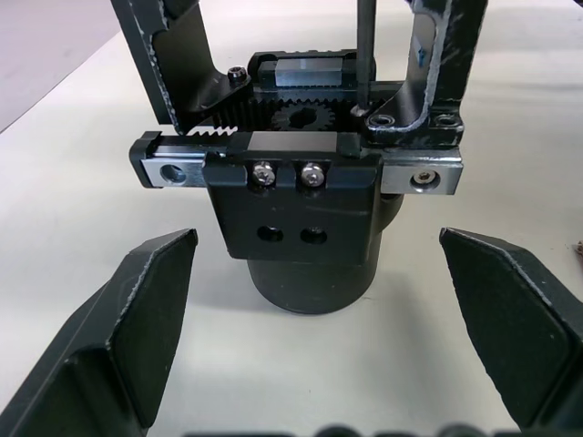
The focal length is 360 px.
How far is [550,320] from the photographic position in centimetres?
6.0

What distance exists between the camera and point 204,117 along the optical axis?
0.093 metres

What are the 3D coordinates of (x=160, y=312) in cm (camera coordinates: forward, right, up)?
(7.4, -2.7, -2.0)

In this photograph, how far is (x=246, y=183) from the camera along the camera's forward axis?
7.5cm

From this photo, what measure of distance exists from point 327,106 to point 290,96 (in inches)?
0.43

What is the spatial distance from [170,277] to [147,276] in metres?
0.012

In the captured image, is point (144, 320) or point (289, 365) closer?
point (144, 320)

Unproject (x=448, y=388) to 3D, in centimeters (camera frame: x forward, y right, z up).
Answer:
(9.3, 4.1, -4.5)

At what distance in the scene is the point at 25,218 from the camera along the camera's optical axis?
155mm

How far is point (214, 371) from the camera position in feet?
0.344

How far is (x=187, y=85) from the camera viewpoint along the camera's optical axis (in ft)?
0.289

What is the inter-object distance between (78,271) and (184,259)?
64mm

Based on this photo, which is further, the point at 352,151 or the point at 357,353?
the point at 357,353

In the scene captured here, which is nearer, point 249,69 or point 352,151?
point 352,151

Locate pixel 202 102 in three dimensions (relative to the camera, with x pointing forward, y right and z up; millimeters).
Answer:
(93, -23, 29)

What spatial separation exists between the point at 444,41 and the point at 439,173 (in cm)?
2.6

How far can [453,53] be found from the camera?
0.064 metres

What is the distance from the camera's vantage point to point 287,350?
10.7 centimetres

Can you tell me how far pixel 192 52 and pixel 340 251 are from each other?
6.1 centimetres

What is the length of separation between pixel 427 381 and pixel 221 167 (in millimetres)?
77

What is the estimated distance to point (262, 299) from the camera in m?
0.121
